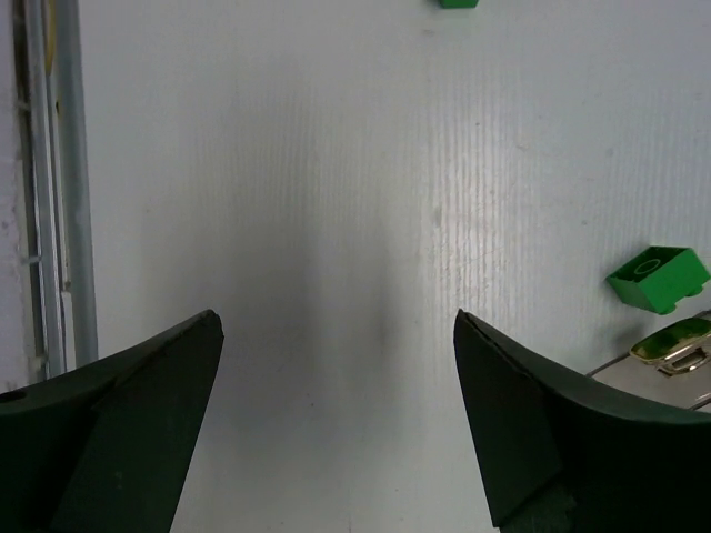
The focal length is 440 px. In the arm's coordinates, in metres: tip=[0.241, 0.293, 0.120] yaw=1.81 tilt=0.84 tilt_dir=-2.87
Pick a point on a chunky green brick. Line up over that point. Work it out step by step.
Chunky green brick: at (664, 274)
Going straight down, the gripper lands at: (351, 291)
Offset right in the image ≈ 0.159 m
Offset up in the image ≈ 0.014 m
Image right, in the arm's axes = (cos(yaw), sin(yaw)) = (cos(1.81), sin(1.81)) = (-0.237, 0.972)
Image up, in the arm's axes = (-sin(yaw), cos(yaw)) = (-0.972, -0.237)
Move = offset right * image right + offset up * image up = 0.159 * (-0.237, 0.972) + 0.014 * (-0.972, -0.237) = (-0.051, 0.151) m
Target = tip + move = (0.241, 0.293) + (-0.051, 0.151) = (0.190, 0.444) m
Length of the move = sqrt((-0.051)^2 + 0.151^2) = 0.159 m
Lined up before moving (within 0.02 m)? 0.159 >= 0.02, so no
